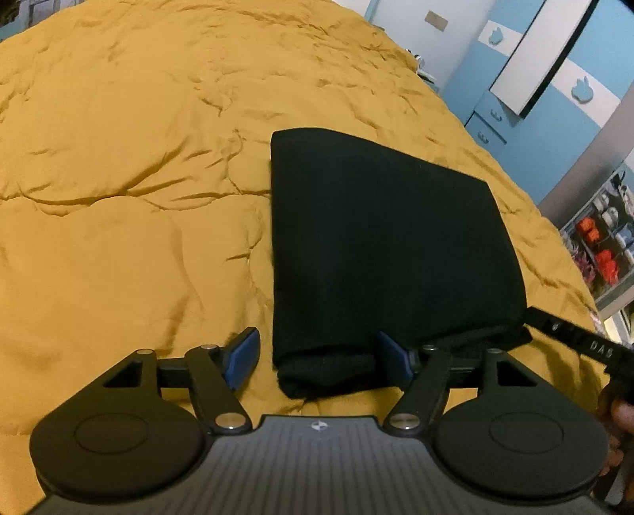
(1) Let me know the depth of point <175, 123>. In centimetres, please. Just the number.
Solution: 25.1
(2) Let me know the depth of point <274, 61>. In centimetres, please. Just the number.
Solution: 47.4
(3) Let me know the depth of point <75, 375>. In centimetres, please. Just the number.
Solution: 10.3
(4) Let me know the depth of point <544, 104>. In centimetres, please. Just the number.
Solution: 105.2
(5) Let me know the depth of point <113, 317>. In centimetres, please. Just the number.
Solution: 13.1
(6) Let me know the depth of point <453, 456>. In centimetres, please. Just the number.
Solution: 4.8
